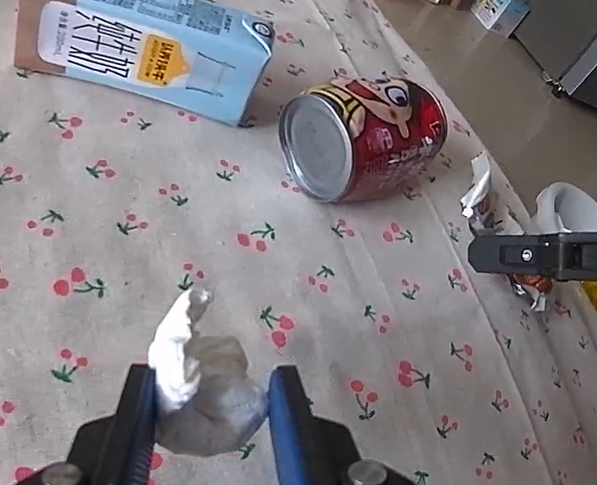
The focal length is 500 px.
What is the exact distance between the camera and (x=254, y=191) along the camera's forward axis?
0.231 m

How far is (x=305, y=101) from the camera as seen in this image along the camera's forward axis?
222 mm

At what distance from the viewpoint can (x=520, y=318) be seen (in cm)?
26.7

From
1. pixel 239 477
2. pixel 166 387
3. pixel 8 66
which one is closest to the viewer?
pixel 166 387

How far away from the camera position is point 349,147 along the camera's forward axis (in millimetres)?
210

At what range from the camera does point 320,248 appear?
22.9cm

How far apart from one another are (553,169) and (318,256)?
1.187 metres

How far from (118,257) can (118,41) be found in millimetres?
100

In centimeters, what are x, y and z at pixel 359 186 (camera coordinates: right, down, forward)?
(2.8, -2.5, 22.4)

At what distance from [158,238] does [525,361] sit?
0.663 ft

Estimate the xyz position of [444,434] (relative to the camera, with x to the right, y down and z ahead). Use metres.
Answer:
(0.067, 0.083, 0.203)

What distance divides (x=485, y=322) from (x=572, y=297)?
0.387 feet

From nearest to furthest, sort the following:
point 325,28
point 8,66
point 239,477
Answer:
point 239,477, point 8,66, point 325,28

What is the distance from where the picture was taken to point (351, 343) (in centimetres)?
20.7

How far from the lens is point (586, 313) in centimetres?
32.6

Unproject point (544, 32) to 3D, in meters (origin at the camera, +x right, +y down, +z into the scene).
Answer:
(0.905, -0.734, 1.520)

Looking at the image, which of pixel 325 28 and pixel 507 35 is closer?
pixel 325 28

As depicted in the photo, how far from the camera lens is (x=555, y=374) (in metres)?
0.258

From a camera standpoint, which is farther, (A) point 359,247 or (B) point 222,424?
(A) point 359,247

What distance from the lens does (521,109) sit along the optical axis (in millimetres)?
1295

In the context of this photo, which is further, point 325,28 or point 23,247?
point 325,28

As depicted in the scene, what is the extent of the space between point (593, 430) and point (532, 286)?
0.336 feet

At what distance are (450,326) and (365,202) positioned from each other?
76mm
